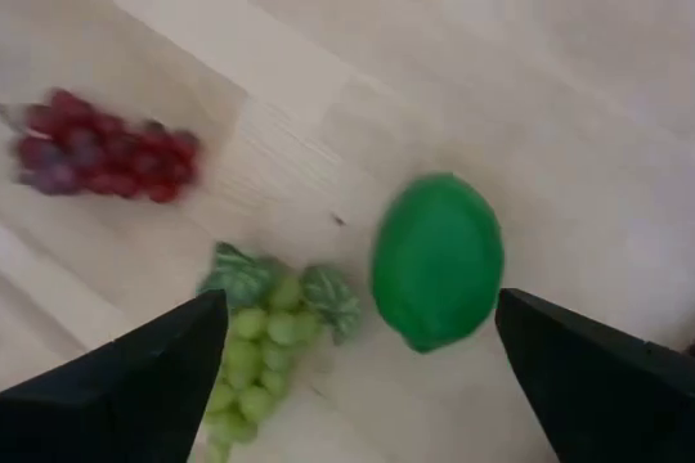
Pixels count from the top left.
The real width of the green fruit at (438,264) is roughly 3 inches.
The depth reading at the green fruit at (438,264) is 7 inches.
